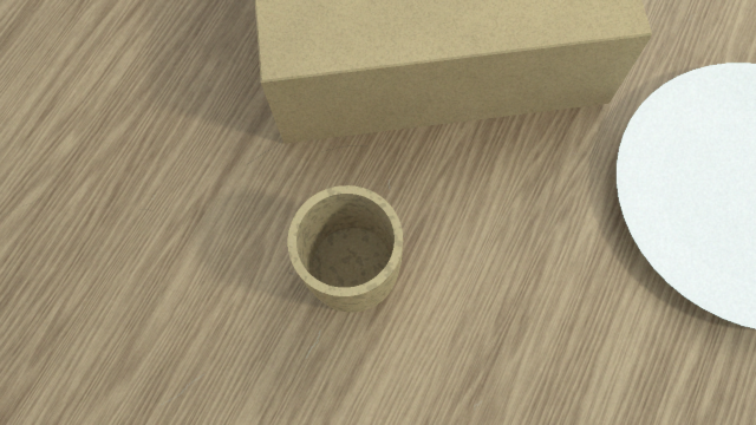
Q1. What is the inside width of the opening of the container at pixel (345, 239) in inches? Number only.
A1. 1.7

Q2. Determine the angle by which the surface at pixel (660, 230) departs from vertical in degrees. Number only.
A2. 70

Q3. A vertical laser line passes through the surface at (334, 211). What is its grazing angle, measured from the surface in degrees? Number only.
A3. 2

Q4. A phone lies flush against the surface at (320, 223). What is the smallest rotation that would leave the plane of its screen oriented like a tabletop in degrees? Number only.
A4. 88

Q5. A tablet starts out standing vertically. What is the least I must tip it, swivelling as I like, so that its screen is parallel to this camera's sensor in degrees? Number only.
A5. 71

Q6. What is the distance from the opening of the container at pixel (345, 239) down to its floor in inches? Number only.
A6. 1.8

